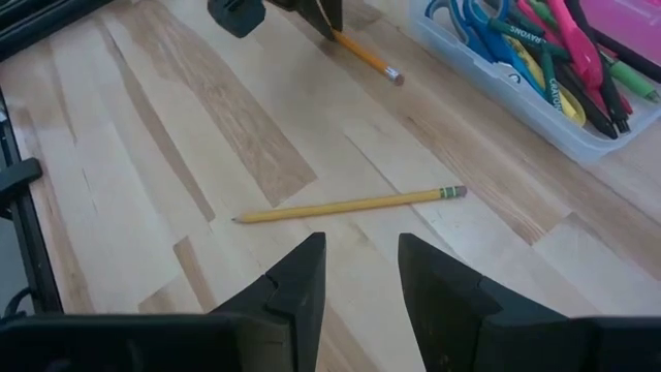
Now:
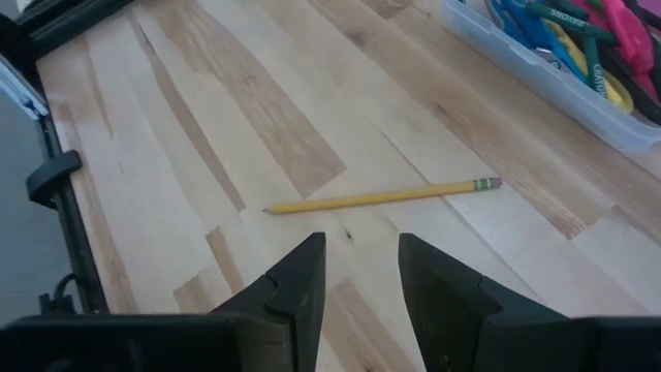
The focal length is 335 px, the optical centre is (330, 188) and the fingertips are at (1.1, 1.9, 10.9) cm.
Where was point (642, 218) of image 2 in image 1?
[598, 225]
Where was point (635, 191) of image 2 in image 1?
[590, 199]
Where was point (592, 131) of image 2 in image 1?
[550, 142]
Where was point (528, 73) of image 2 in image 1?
[490, 86]
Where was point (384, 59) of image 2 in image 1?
[355, 70]
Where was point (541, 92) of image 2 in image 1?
[503, 104]
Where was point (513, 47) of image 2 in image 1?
[476, 60]
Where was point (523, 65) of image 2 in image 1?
[485, 78]
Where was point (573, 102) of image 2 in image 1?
[532, 114]
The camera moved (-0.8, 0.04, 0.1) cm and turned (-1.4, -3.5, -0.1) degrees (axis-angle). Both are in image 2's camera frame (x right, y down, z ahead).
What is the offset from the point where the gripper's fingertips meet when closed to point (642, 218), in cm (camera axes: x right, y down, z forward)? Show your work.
Match in image 1: (598, 225)
Lens distortion: small, but the parallax is too slight for a reliable depth
Depth by eye ≈ 22.7 cm
Right of the camera ≈ 21.5 cm
Down from the camera ≈ 2.1 cm
Offset = (right, down, depth) - fingertips = (21.5, 2.1, 22.7) - (1.1, 1.9, 10.9) = (20.4, 0.2, 11.8) cm
Between the fingers? no
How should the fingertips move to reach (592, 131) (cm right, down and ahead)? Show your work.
Match in image 1: (550, 142)
Lens distortion: small, but the parallax is too slight for a reliable depth
Depth by eye ≈ 25.1 cm
Right of the camera ≈ 19.9 cm
Down from the camera ≈ -4.3 cm
Offset = (right, down, depth) - fingertips = (19.9, -4.3, 25.1) - (1.1, 1.9, 10.9) = (18.8, -6.2, 14.2) cm
Between the fingers? no
